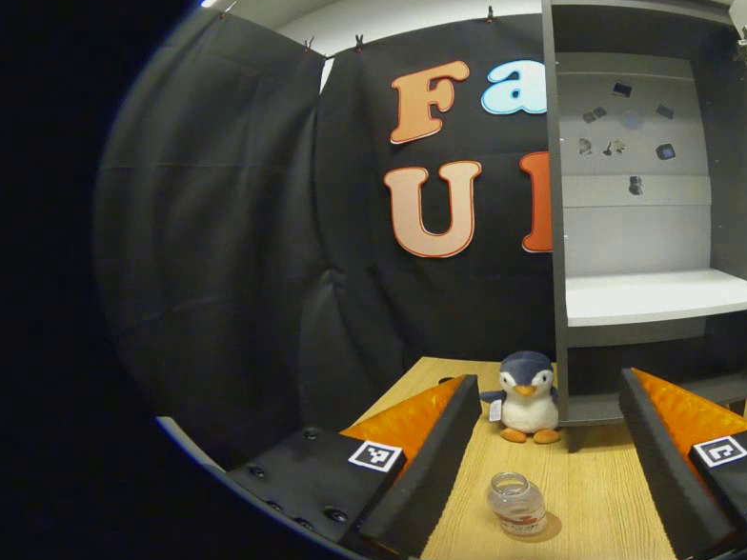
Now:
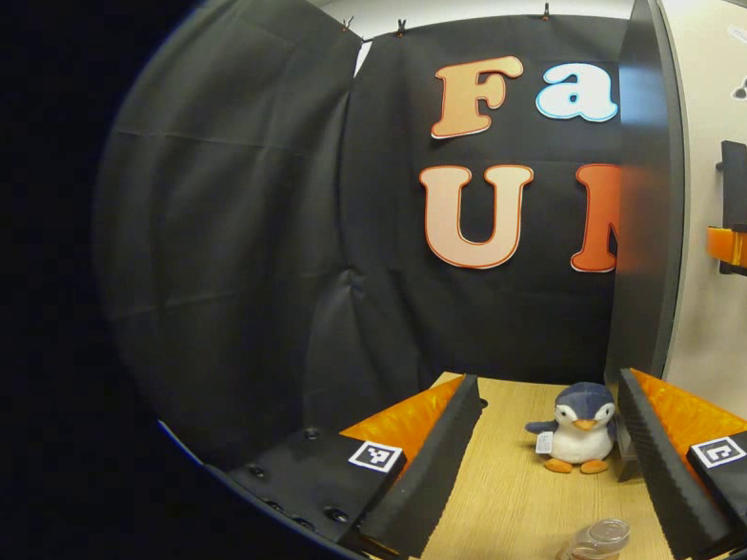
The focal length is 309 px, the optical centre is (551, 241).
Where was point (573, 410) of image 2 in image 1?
[511, 376]
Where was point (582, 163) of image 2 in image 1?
[525, 153]
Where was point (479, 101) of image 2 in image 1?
[431, 106]
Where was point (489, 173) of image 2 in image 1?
[443, 171]
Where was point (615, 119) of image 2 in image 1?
[548, 110]
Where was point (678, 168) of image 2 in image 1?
[556, 150]
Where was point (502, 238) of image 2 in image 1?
[459, 228]
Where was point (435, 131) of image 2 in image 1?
[394, 137]
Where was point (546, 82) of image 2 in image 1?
[490, 81]
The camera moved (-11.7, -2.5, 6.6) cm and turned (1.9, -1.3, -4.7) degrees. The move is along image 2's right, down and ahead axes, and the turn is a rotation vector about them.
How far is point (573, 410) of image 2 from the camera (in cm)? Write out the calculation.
In image 1: (511, 376)
Lens distortion: too large to triangulate
Depth ~ 42.5 cm
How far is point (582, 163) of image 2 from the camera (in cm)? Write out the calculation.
In image 1: (525, 153)
Lens distortion: too large to triangulate
Depth ~ 80.3 cm
